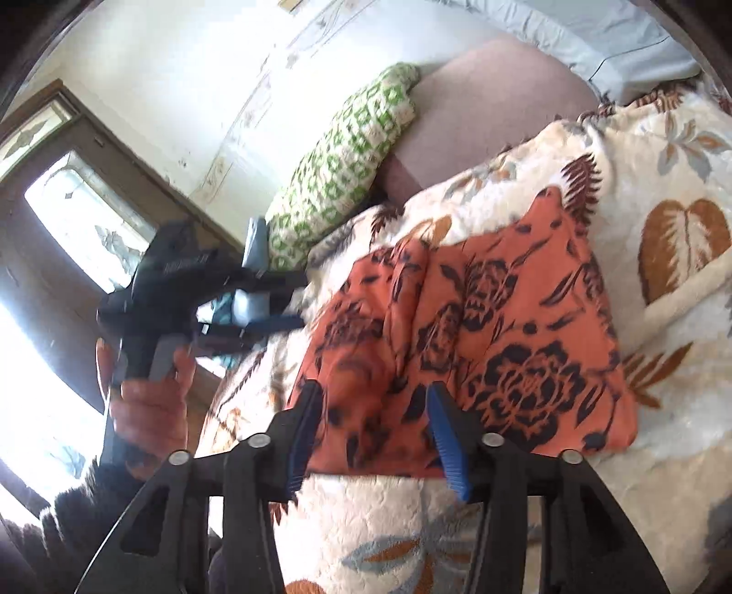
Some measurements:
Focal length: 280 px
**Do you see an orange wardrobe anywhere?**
No

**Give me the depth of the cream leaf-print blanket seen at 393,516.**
177 millimeters

